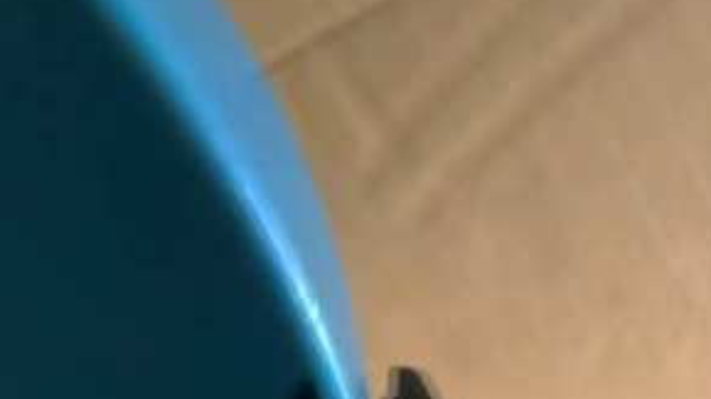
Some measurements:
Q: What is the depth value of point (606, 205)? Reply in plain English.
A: Point (606, 205) is at a depth of 14.6 inches.
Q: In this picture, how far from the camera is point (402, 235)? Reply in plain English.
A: The z-distance from the camera to point (402, 235) is 15.9 inches.
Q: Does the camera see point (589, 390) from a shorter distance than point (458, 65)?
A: no
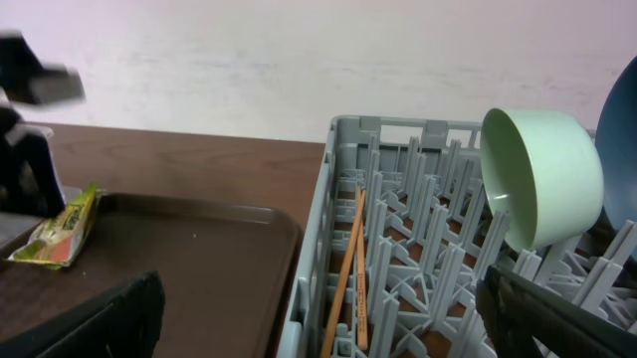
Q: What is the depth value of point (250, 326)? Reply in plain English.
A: Point (250, 326) is at a depth of 10.7 inches.
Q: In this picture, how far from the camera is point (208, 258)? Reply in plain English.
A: The z-distance from the camera to point (208, 258) is 13.5 inches.
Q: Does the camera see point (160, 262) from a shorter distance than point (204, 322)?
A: no
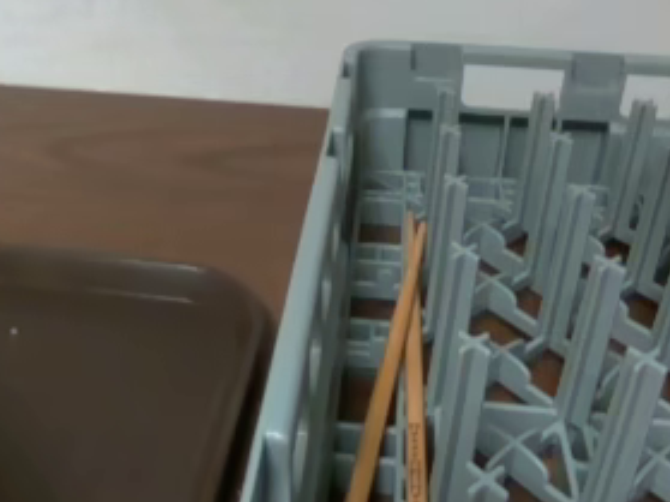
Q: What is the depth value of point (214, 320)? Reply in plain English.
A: Point (214, 320) is at a depth of 15.2 inches.
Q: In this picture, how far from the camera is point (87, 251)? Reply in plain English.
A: The z-distance from the camera to point (87, 251) is 16.2 inches.
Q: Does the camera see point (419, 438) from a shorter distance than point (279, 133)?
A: yes
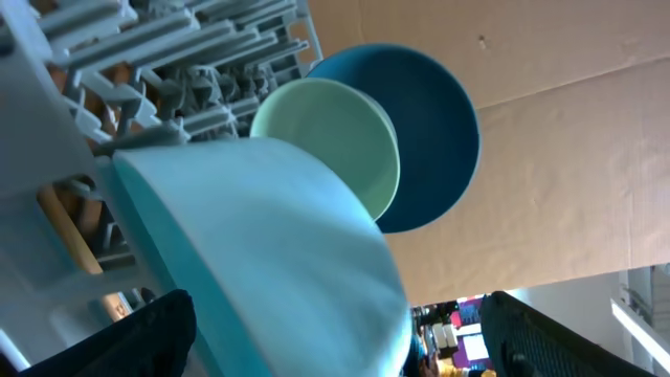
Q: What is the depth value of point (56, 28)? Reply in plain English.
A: Point (56, 28) is at a depth of 5.5 inches.
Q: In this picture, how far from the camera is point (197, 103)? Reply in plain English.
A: The z-distance from the camera to point (197, 103) is 12.2 inches.
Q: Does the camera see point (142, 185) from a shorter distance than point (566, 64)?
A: yes
